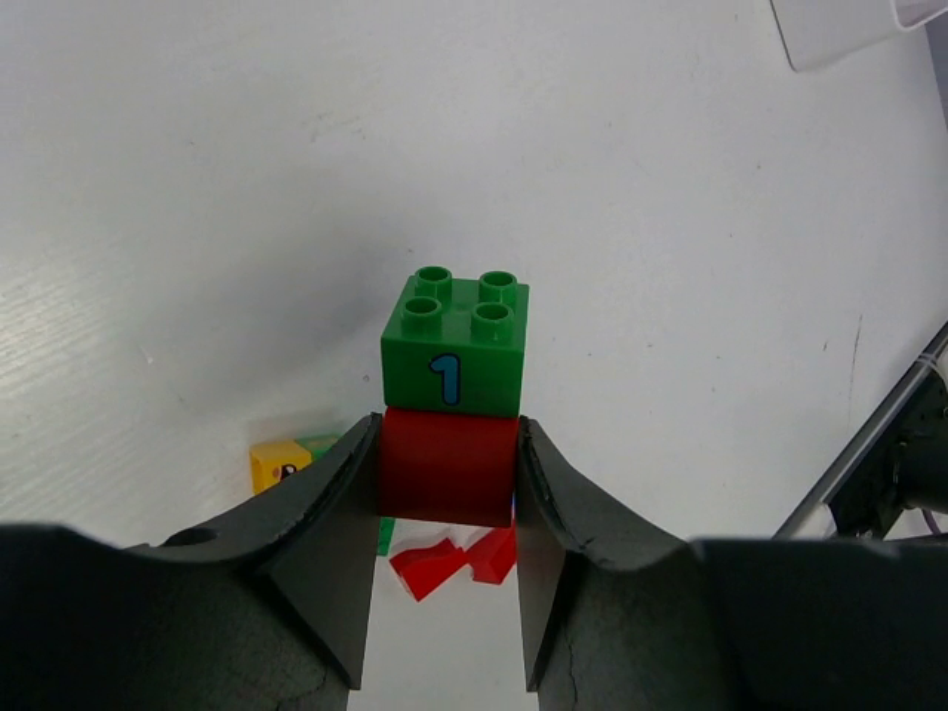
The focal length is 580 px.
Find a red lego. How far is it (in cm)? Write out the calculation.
Position in the image: (448, 468)
Edges: (441, 522), (450, 415)
Size in the image = sqrt((450 - 441)^2 + (522 - 415)^2) = 107 px
Real size: about 2.5 cm
Distance = focal length * real size / size in the image = 580 * 2.5 / 107 = 13.6 cm
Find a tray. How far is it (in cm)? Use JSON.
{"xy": [846, 30], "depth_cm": 38.1}
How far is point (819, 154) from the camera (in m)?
0.443
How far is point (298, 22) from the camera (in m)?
0.248
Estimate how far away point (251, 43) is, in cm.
24.0
